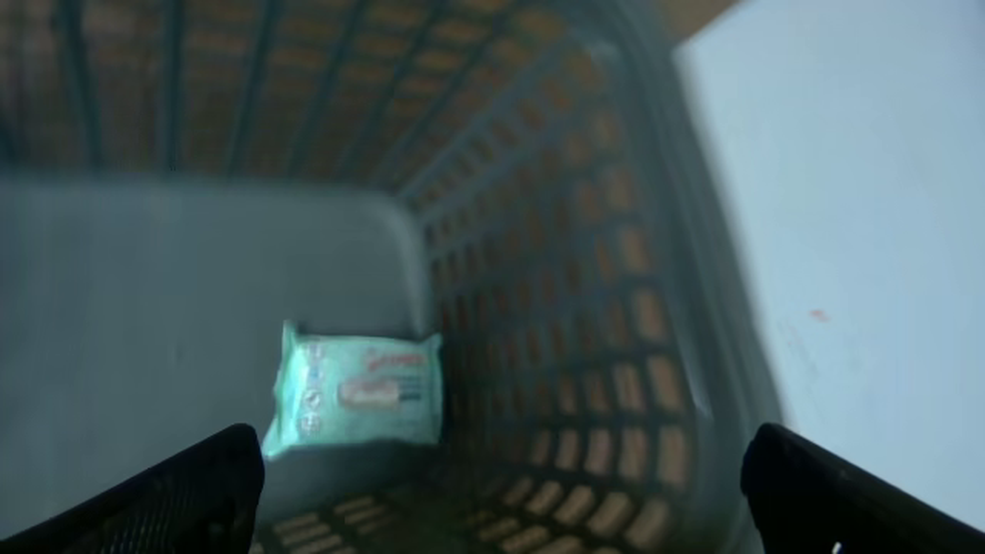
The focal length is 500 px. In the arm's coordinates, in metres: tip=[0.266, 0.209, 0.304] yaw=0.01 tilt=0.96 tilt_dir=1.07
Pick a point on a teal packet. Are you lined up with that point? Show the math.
Teal packet: at (357, 387)
Spot straight below the gripper: (237, 452)
Error right in the picture: about 0.062 m
Error up in the picture: about 0.042 m
Picture right, in the arm's axes = (cos(yaw), sin(yaw)) = (cos(0.01), sin(0.01)) = (1.000, 0.010)
Picture up, in the arm's axes = (-sin(yaw), cos(yaw)) = (-0.010, 1.000)
Move = error right * picture right + error up * picture up = 0.062 * (1.000, 0.010) + 0.042 * (-0.010, 1.000) = (0.062, 0.043) m
New position = tip + move = (0.266, 0.209) + (0.062, 0.043) = (0.328, 0.252) m
Distance to move = sqrt(0.062^2 + 0.043^2) = 0.075 m
Lined up (within 0.02 m)? 0.075 >= 0.02, so no
